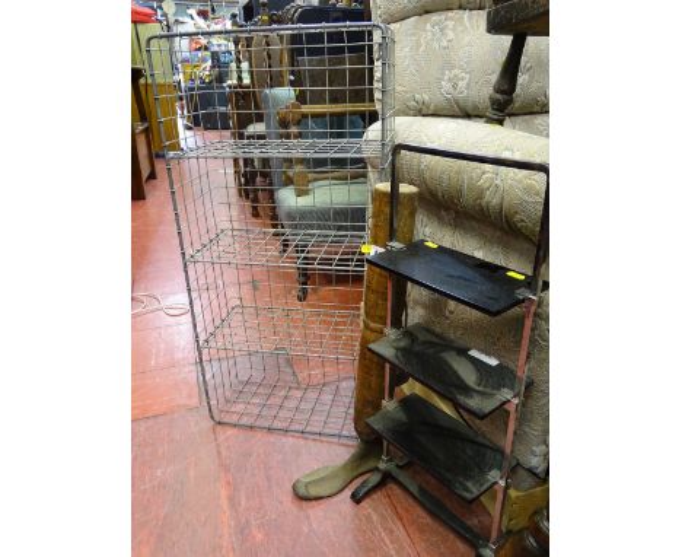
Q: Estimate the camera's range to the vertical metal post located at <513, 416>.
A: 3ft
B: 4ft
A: B
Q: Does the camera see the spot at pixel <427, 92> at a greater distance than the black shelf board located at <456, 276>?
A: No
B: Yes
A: B
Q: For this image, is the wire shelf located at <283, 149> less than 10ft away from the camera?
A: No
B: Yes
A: B
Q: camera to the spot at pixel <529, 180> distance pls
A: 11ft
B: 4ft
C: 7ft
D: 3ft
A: B
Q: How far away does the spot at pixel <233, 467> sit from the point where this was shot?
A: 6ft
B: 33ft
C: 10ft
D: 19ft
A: A
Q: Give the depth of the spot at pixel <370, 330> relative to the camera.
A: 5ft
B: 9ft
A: A
